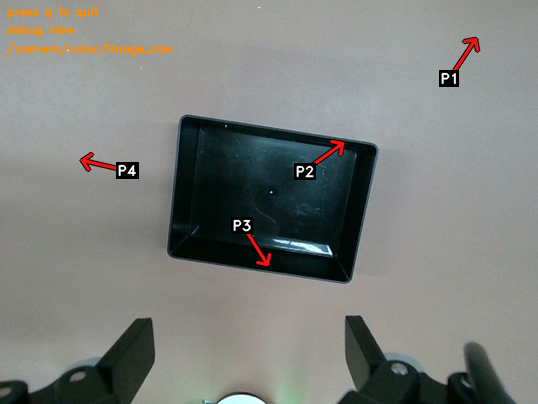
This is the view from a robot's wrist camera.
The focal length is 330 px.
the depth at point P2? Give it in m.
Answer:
0.563
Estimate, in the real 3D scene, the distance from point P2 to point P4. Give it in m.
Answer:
0.496
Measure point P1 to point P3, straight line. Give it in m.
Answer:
0.538
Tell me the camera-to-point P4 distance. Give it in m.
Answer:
0.631
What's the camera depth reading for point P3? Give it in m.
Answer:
0.577
